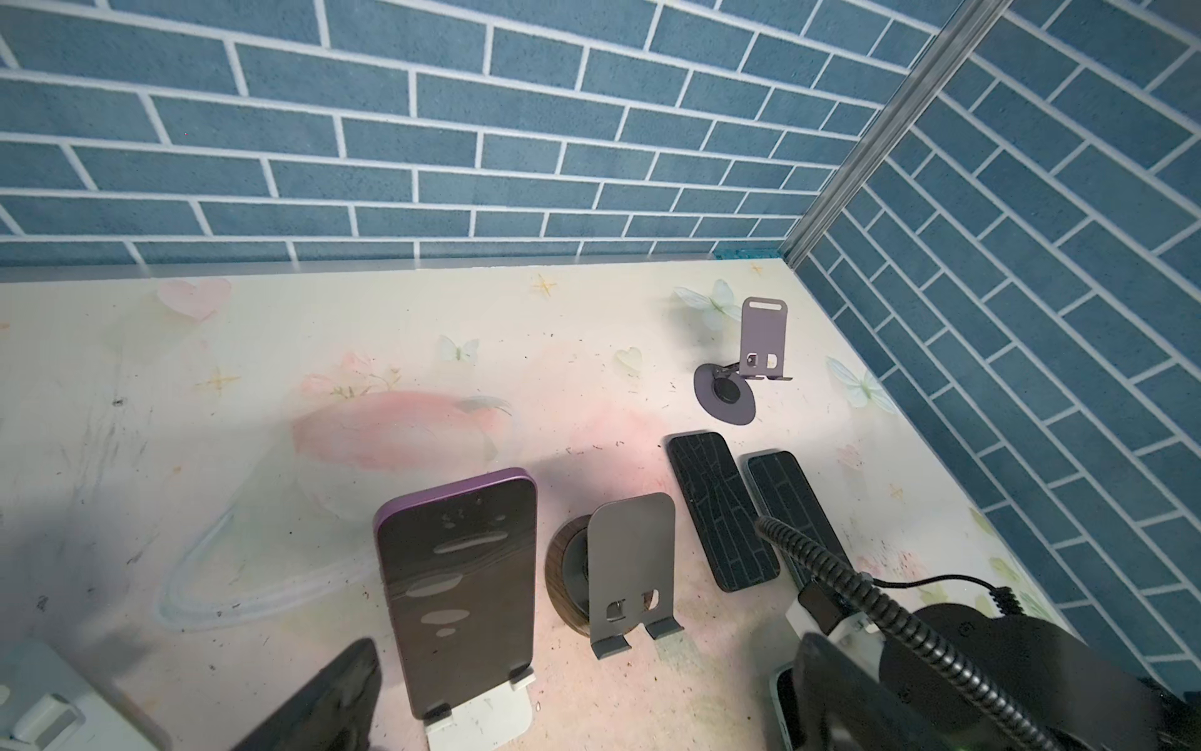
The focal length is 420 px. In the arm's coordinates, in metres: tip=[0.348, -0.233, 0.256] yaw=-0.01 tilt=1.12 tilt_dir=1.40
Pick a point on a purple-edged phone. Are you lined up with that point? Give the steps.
Purple-edged phone: at (452, 533)
Spot straight below the gripper: (484, 694)
Error right in the picture ≈ -0.033 m
Error up in the picture ≈ 0.050 m
Picture right, in the arm's axes = (cos(yaw), sin(yaw)) = (cos(-0.01), sin(-0.01)) = (1.000, -0.010)
Picture up, in the arm's axes = (-sin(yaw), cos(yaw)) = (0.010, 1.000)
Move = error right × picture right + error up × picture up = -0.033 × (1.000, -0.010) + 0.050 × (0.010, 1.000) = (-0.033, 0.050) m
Goal = tip + move = (0.348, -0.233) + (-0.033, 0.050) = (0.315, -0.183) m
Length of the move = √((-0.033)² + 0.050²) = 0.060 m
Lined up (within 0.02 m)? 0.060 ≥ 0.02, so no
